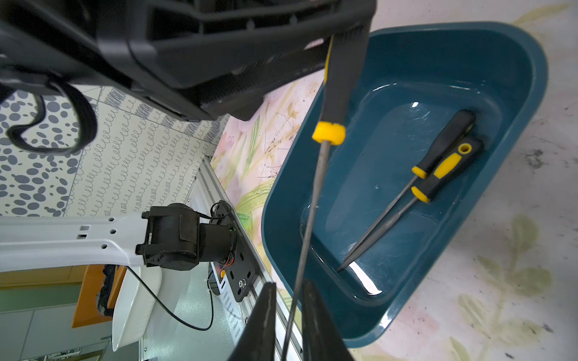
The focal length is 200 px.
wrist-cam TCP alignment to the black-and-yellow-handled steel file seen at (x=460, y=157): 14.0cm to the right / 2.8cm up
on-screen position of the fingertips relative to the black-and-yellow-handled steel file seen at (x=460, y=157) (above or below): below
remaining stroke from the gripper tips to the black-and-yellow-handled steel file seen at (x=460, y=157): 9.2cm
